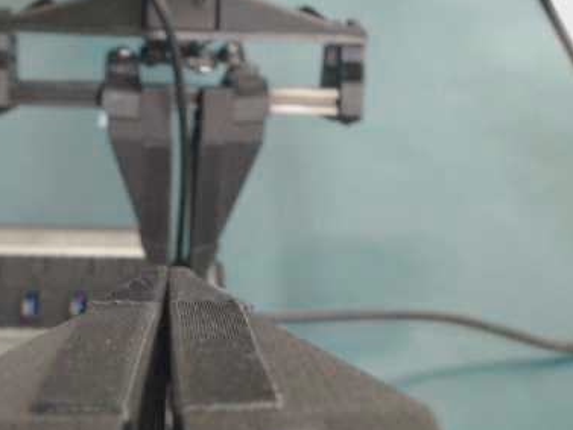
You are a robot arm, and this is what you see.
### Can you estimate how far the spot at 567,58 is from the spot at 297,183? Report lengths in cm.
25.9

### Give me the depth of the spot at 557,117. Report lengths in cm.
66.6

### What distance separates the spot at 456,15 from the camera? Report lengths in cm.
75.3

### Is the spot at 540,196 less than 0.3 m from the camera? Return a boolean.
False

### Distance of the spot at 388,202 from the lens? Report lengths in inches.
22.9

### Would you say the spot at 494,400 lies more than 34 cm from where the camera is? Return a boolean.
True

